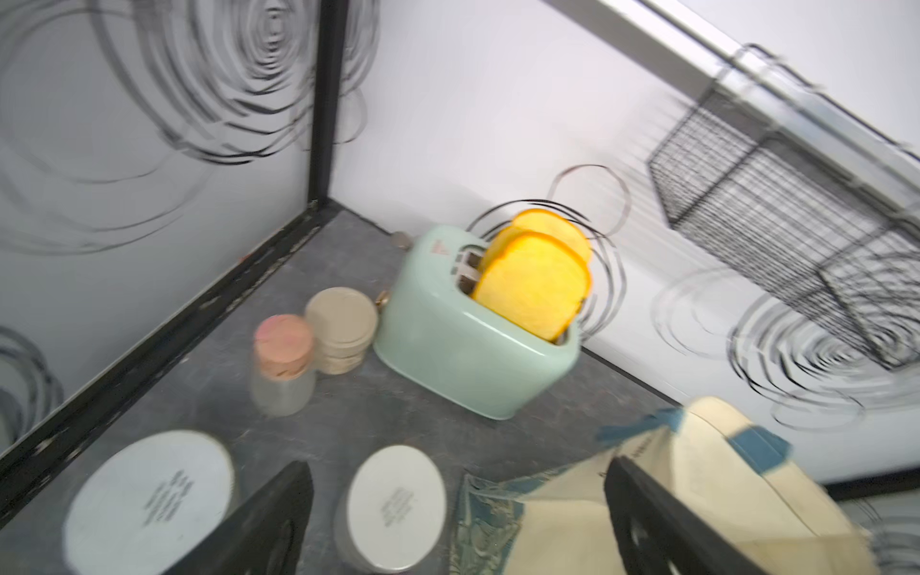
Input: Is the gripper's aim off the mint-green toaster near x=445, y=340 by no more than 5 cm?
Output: no
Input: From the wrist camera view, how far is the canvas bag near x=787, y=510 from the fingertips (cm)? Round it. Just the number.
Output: 41
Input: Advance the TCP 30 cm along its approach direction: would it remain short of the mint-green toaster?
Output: no
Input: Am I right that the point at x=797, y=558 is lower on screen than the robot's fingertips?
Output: yes
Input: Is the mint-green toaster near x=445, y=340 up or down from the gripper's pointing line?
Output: down
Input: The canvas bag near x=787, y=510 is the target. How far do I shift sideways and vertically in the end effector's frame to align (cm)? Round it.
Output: right: 32, down: 23
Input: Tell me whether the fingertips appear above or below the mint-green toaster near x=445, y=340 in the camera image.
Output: below
